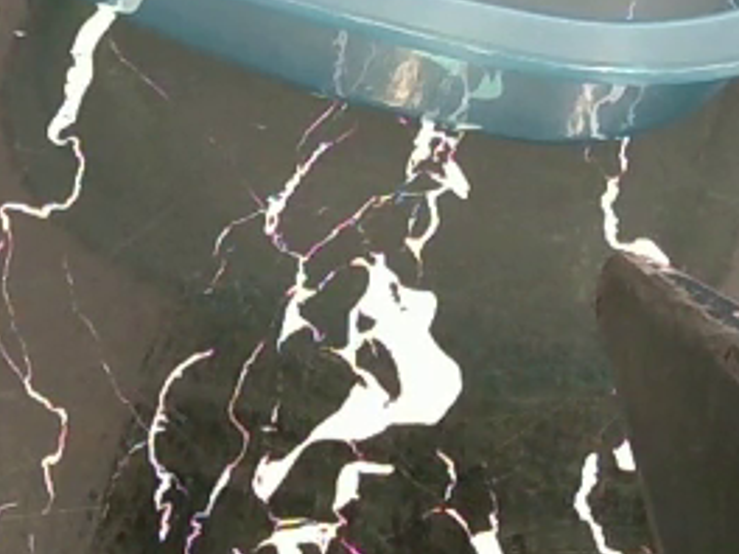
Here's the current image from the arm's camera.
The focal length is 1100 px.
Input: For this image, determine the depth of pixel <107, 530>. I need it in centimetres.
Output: Around 22.1 cm.
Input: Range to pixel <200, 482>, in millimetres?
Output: 226 mm, roughly.
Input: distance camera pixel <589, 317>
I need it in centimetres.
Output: 24.2 cm from the camera.
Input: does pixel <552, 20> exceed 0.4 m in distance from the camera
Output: No.
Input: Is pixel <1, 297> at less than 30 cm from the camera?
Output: Yes.
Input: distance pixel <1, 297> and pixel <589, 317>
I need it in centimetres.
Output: 13.0 cm or so.
